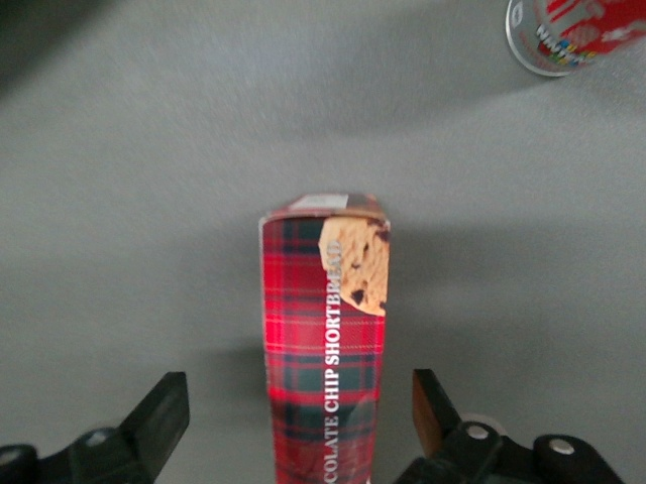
Depth to the point at (26, 188), please. In centimetres, please. Round it. Reply in plain English. It's roughly 20 cm from the lens.
Which lies at the greater depth: the point at (491, 335) or the box seen at (325, 342)? Reply in plain English. Looks like the point at (491, 335).
How far does the box seen at (325, 342) sit from the point at (382, 63) in centimetres? Round it. Reply in plain English. Close to 14 cm.
Measure how far the point at (26, 188) and the point at (499, 371) are from each other. In centimetres, please. Round it. Reply in plain English. It's about 27 cm.
I'm wondering how far the point at (200, 345) is from the point at (416, 153). In centimetres, please. Round it. Reply in plain English. Roughly 16 cm in a straight line.
the depth at the point at (382, 63) in centimetres? Round it. Reply in plain English. About 19 cm from the camera.
Guess how far the point at (416, 153) is from the lens. In centimetres, please. Round it. Reply in plain English. Roughly 20 cm.
What's the distance from my viewpoint to the point at (499, 371) in centimetres? Round it. Reply in plain English. 22 cm.
